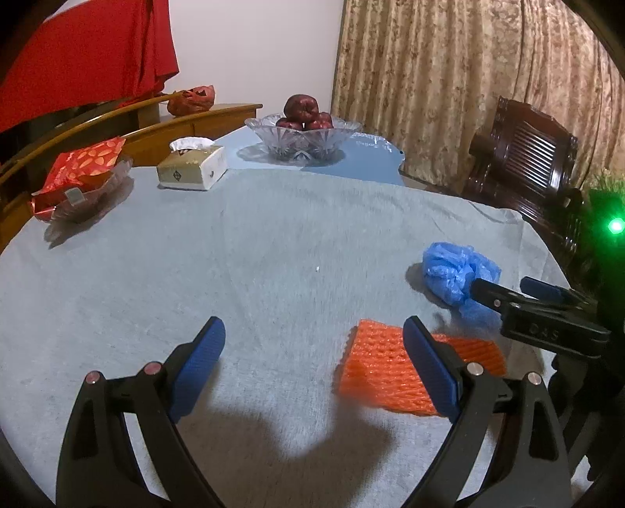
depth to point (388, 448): 11.5 cm.
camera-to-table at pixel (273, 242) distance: 27.2 cm.
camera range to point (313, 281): 23.0 cm.
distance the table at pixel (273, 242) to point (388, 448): 23.2 cm.
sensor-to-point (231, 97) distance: 132.2 cm.
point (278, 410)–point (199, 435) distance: 5.9 cm.
